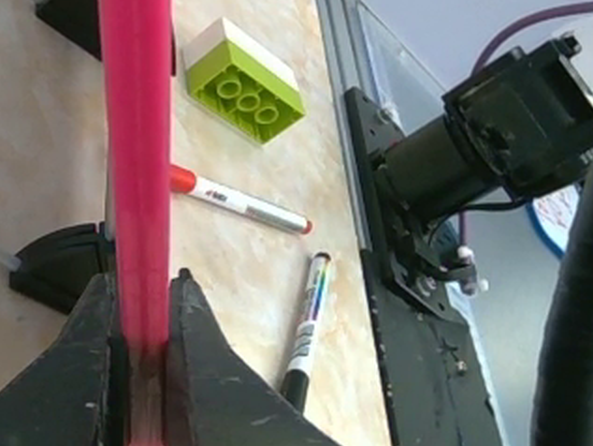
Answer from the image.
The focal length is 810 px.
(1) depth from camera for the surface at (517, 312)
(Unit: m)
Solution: 0.709 meters
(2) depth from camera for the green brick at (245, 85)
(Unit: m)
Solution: 0.447 meters
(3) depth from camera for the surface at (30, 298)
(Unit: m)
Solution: 0.265 meters
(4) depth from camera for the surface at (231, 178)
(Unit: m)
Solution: 0.427 meters
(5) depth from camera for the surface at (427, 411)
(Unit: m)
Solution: 0.469 meters
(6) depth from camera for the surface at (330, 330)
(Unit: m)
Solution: 0.431 meters
